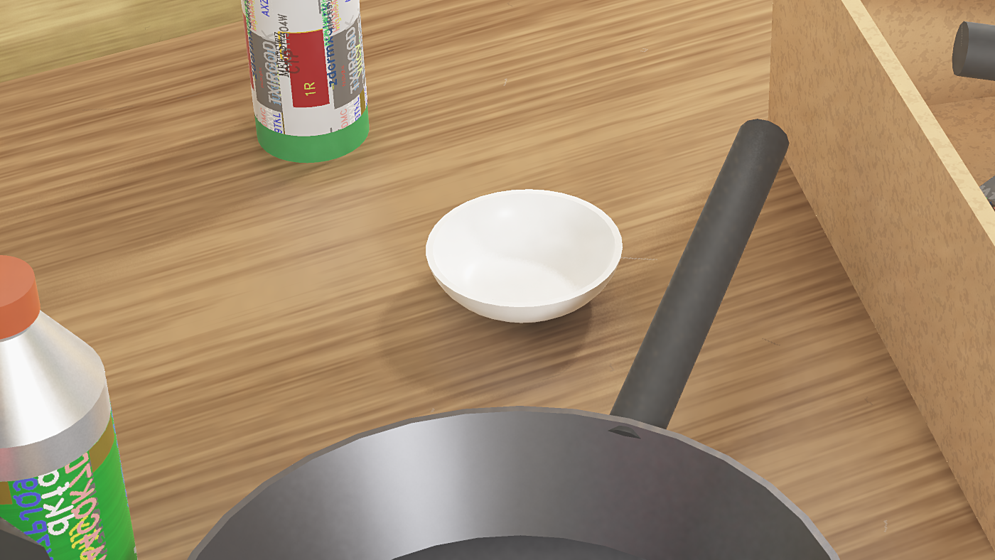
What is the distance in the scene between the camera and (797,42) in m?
1.052

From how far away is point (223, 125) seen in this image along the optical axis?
1.138 metres

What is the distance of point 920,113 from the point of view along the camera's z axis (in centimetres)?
91.0

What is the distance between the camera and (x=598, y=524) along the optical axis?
0.895 meters

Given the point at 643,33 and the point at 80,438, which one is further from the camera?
the point at 643,33

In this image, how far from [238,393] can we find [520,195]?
0.157m

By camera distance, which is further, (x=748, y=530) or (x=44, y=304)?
(x=44, y=304)

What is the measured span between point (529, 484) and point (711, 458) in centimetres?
7.2

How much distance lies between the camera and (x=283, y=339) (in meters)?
1.007

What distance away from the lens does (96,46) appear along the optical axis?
1.268 metres

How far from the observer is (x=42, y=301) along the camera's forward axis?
103.3 cm

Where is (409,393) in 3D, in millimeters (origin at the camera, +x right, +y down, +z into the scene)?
(-36, 46, 976)

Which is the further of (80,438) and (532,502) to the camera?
(532,502)

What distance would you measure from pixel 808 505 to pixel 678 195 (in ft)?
0.688

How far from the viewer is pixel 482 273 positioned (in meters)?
1.031

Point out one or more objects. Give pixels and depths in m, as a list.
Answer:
- bowl [524, 254]: 1.041 m

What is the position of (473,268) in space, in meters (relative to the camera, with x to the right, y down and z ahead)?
(-0.010, -0.005, 1.033)

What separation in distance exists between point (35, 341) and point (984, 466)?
0.350 m
